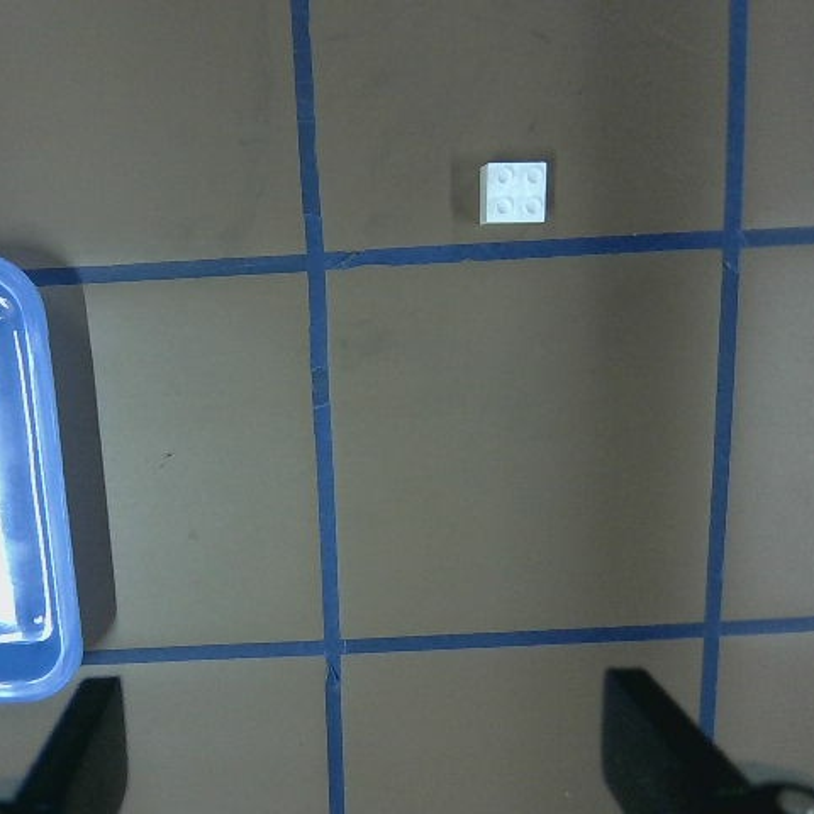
How far does the block at (512,185) sit to either side of the jaws? Tell me briefly.
Probably 10.2 cm to the right.

From this vantage point, how far off is the block at (512,185)? Tell me briefly.
I'd estimate 42.6 cm.

In the picture from the camera on the wrist, what's the up/down difference between the block at (512,185) and the gripper's direction line? Tell me briefly.
Move 14.7 cm up.

